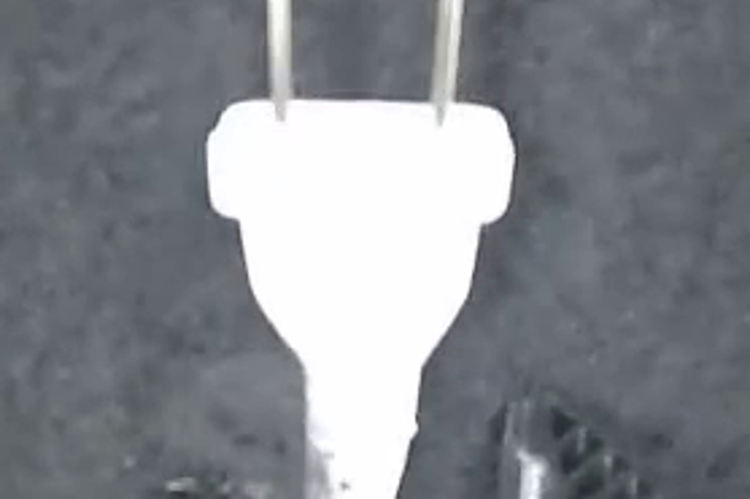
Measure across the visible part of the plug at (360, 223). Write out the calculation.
Actual size ≈ 2.5 cm
Opposite edges: (208, 174), (474, 261)
Size in the image = √((474 - 208)² + (261 - 174)²) = 280 px
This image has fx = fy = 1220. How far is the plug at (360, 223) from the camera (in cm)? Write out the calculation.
Depth = focal length · actual size / size in the image = 1220 · 2.5 / 280 = 10.9 cm
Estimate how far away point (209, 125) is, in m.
0.108
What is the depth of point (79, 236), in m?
0.110
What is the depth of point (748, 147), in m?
0.112
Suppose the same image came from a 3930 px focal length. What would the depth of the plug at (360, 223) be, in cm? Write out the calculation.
Depth = focal length · actual size / size in the image = 3930 · 2.5 / 280 = 35.1 cm
